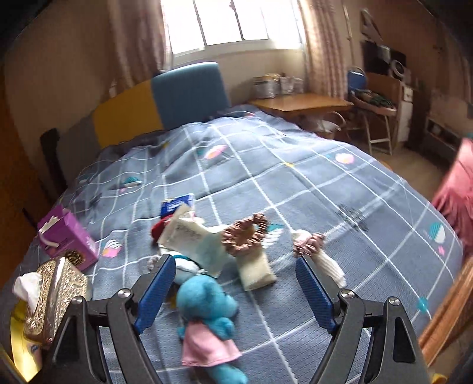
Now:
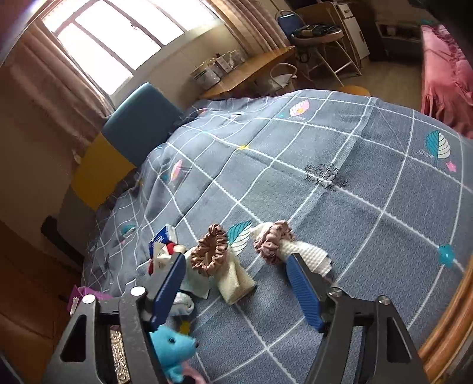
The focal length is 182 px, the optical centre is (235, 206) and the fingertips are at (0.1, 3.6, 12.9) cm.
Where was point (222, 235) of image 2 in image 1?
[265, 225]
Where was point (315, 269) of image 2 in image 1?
[335, 280]
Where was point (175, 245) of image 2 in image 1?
[195, 216]
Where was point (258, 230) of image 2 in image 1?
[299, 233]
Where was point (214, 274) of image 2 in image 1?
[239, 257]
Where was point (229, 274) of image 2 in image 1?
[260, 261]
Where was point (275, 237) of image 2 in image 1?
[317, 243]
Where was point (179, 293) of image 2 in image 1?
[192, 262]
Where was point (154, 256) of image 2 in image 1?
[174, 216]
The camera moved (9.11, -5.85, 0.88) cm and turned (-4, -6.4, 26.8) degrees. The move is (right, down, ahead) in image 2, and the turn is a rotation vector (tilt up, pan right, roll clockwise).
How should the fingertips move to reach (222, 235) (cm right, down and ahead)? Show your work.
Same point in image 1: (265, 225)
Lens distortion: small
Corrected for the turn = (265, 225) rotated by (4, 6.4, -26.8) degrees = (288, 192)
Disparity in x = 288 - 222 = 66 px
Pixels from centre = 288 - 235 = 53 px
Depth = (focal length * move right - pixels from centre * move ahead) / disparity = (182 * 9.11 - 53 * 0.88) / 66 = (1658.02 - 46.64) / 66 = 1611.38 / 66 = 24.4 cm
Right of the camera = (x - centre x) * depth / focal length = (222 - 235) * 24.4 / 182 = -1.7 cm
Down from the camera = (y - centre y) * depth / focal length = (235 - 206) * 24.4 / 182 = 3.9 cm
Offset = (right, down, depth) - fingertips = (-1.7, 3.9, 24.4) - (0.1, 3.6, 12.9) = (-1.8, 0.3, 11.5) cm
Would closing now pinch that exact spot? no
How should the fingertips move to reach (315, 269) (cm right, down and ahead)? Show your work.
Same point in image 1: (335, 280)
Lens distortion: too large to triangulate
Depth: about 16.9 cm
Right of the camera: about 8.4 cm
Down from the camera: about 6.6 cm
Offset = (right, down, depth) - fingertips = (8.4, 6.6, 16.9) - (0.1, 3.6, 12.9) = (8.3, 3.0, 4.0) cm
Would closing now pinch that exact spot? no
